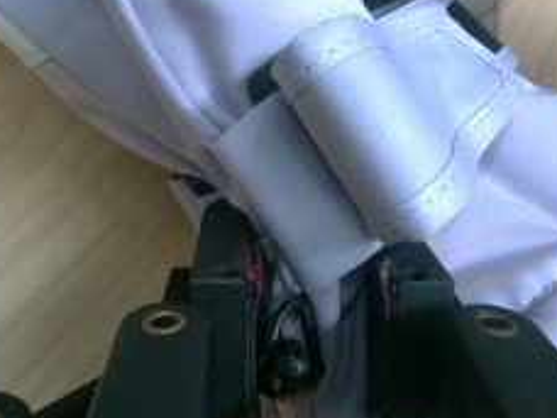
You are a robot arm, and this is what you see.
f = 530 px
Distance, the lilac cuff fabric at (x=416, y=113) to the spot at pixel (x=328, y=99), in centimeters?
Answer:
1.4 centimeters
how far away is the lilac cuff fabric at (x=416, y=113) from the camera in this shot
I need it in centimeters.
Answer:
8.0 centimeters
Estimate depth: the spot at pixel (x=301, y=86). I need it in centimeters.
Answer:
7.7 centimeters
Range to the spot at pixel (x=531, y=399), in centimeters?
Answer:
5.9 centimeters
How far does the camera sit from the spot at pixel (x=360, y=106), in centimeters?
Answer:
7.6 centimeters
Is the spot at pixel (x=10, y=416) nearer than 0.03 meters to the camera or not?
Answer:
no
